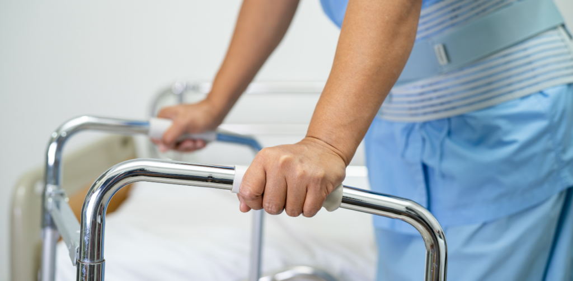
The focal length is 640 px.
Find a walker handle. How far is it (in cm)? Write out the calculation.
Location: (327, 204)
Edges: (234, 177), (341, 201)
Span in the image = √((341 - 234)² + (201 - 177)²) = 110 px
Real span ≈ 11.0 cm
Distance = focal length · real span / span in the image = 640 · 11.0 / 110 = 64.0 cm
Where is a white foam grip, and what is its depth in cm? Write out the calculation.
Location: (167, 123)
Edges: (149, 126), (216, 138)
Span in the image = √((216 - 149)² + (138 - 126)²) = 68 px
Real span ≈ 11.0 cm
Distance = focal length · real span / span in the image = 640 · 11.0 / 68 = 103.5 cm
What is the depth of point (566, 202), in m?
0.901
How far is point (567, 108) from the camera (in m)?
0.867
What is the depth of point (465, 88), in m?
0.877
